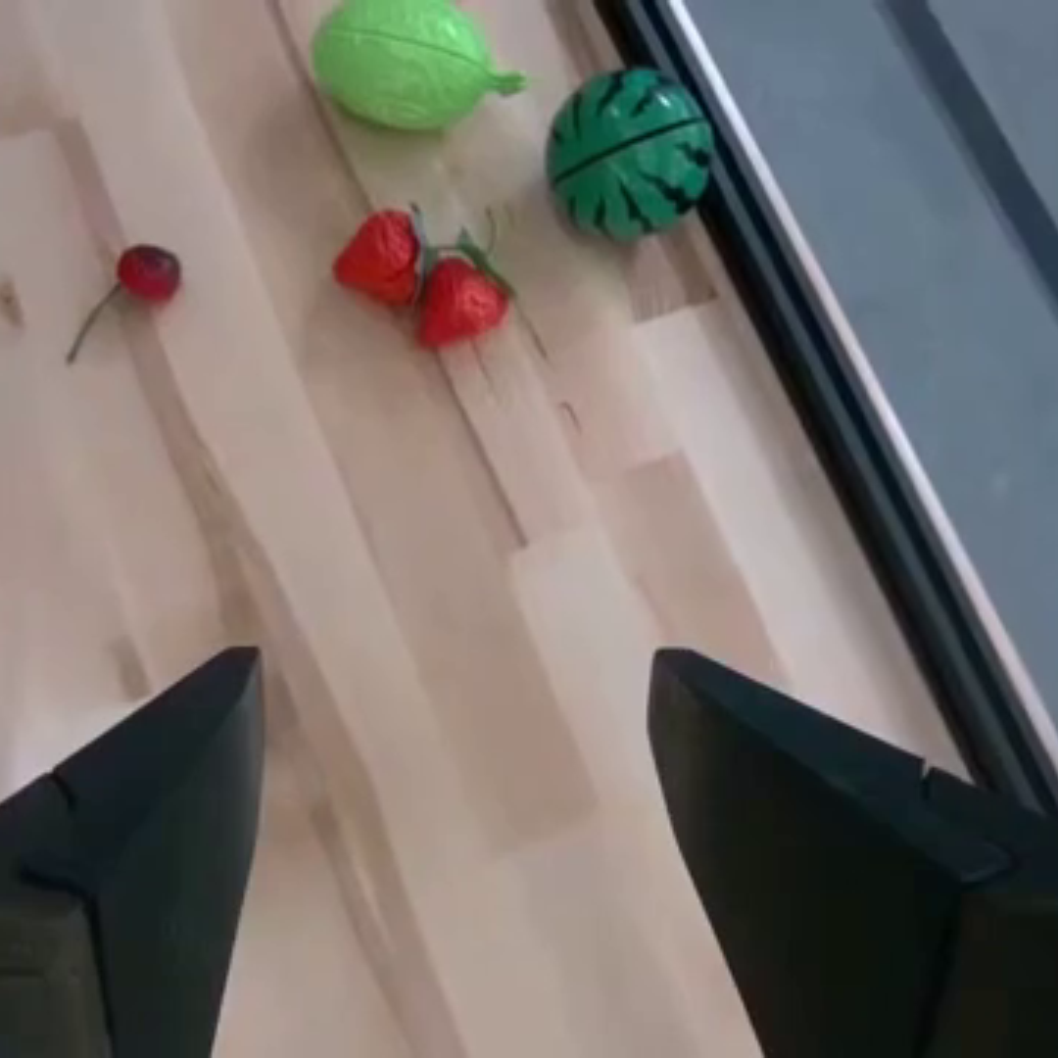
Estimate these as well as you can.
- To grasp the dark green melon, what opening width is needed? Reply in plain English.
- Side to side, the width of the dark green melon is about 6.0 cm.
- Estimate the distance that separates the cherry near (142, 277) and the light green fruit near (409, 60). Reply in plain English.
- distance from the cherry to the light green fruit is roughly 12.7 cm
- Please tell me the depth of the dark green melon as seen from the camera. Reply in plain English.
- The range from the camera to the dark green melon is 34.4 cm.
